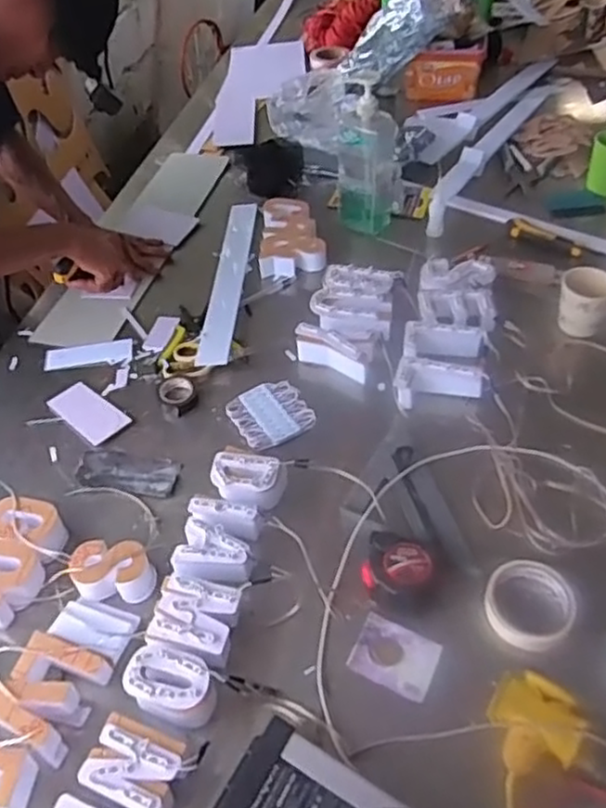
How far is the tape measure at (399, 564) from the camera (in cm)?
78.3
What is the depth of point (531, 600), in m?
0.732
